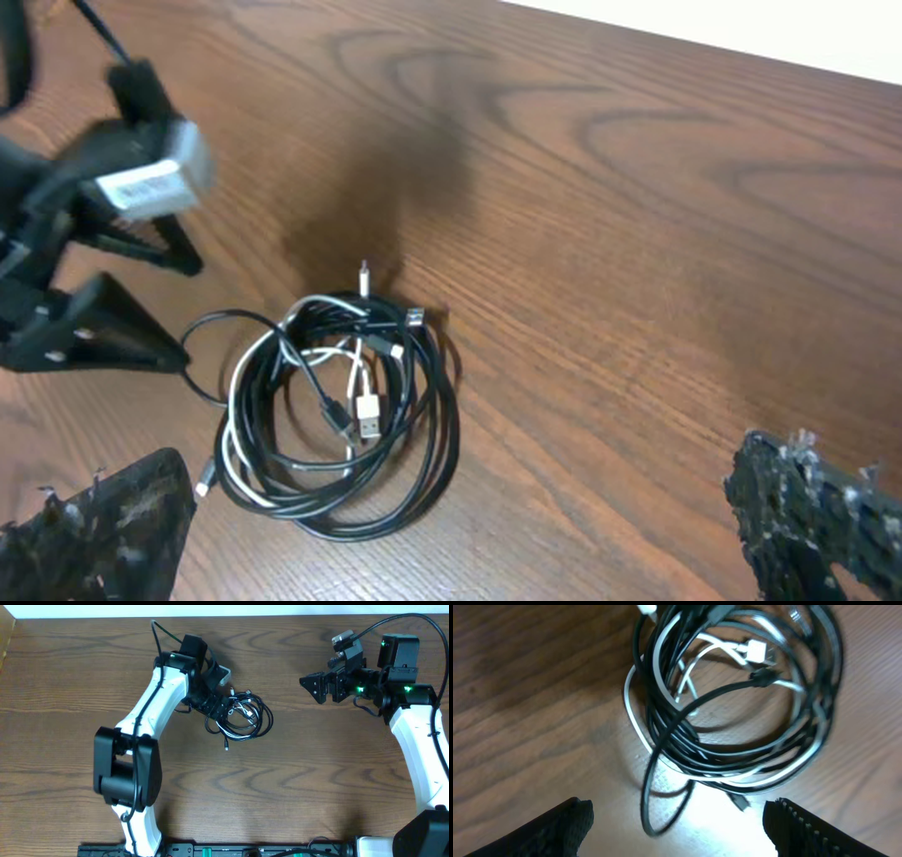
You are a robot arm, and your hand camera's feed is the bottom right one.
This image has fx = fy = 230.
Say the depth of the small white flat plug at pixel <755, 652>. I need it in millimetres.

Close to 163mm.

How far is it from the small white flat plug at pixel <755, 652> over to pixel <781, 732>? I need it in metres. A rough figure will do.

It's about 0.07m.

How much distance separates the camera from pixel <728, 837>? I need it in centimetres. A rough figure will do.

About 21cm from the camera.

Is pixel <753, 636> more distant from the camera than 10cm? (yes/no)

yes

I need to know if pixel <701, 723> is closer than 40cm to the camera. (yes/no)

yes

